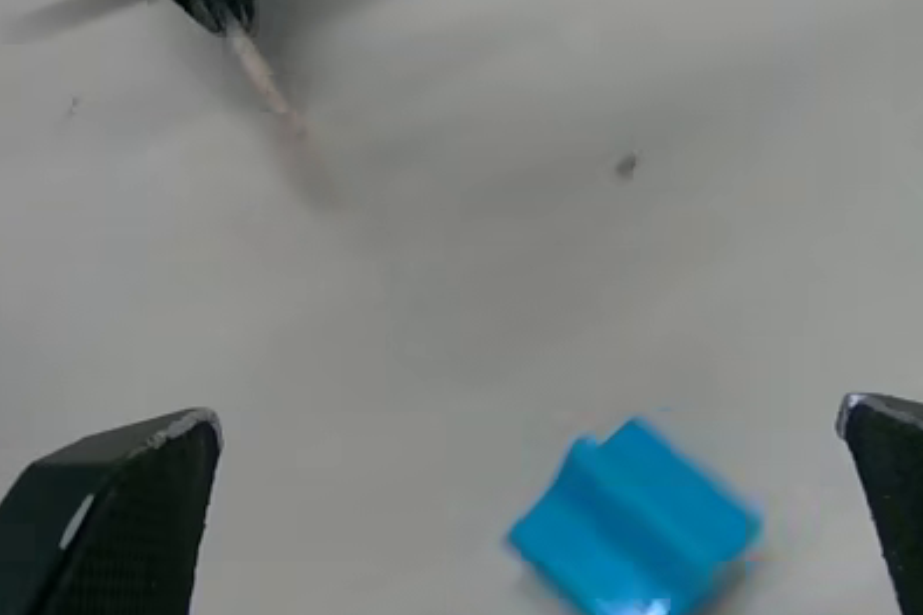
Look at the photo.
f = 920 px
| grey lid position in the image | Grey lid not found |
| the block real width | 3.2 cm |
